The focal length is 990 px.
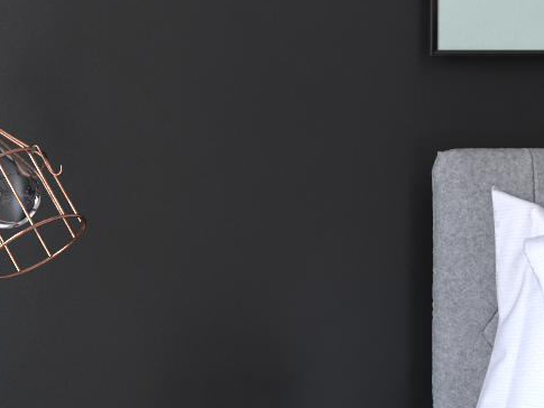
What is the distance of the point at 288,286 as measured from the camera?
7.72 ft

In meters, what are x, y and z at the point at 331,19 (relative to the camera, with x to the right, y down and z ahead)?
(0.14, -0.43, 2.39)

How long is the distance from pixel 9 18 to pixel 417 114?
99 centimetres

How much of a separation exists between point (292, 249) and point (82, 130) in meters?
0.57

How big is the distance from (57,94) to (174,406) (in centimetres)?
78

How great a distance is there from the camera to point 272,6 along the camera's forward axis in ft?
7.80

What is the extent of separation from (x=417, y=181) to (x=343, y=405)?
21.9 inches

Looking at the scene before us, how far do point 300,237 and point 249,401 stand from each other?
1.34 feet

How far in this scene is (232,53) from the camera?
236 cm

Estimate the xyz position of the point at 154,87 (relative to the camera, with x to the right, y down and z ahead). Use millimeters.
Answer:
(-277, -272, 2341)

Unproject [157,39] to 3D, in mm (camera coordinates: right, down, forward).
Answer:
(-269, -385, 2346)

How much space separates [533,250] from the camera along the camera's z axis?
2086mm

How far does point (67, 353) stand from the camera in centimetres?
230

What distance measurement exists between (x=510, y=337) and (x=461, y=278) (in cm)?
18

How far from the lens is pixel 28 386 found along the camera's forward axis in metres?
2.28

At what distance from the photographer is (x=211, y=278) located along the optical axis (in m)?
2.34

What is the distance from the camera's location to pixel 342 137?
93.7 inches

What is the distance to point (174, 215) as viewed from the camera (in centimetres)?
233
